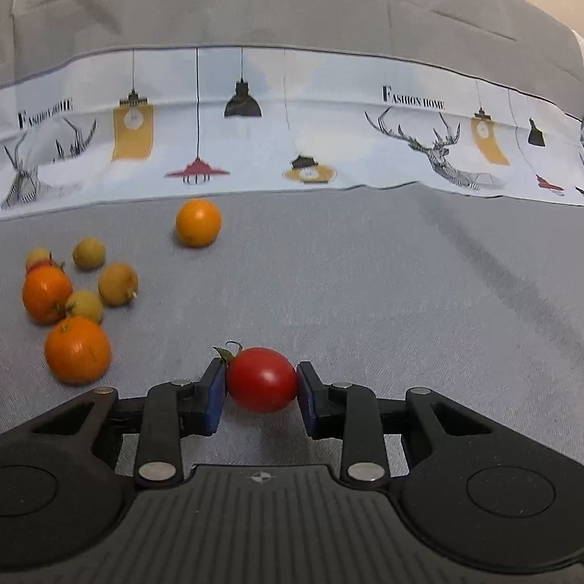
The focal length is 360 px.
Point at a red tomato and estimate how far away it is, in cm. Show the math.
Location: (262, 381)
Endpoints: (261, 347), (261, 412)
Size in the image = 412 - 347 = 65 px
Real size ≈ 2.5 cm
Depth = focal length × real size / size in the image = 360 × 2.5 / 65 = 13.8 cm
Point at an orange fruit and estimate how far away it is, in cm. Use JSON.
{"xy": [77, 349], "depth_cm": 16.5}
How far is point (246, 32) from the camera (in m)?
0.441
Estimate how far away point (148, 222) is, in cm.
32.1
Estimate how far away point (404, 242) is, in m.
0.291
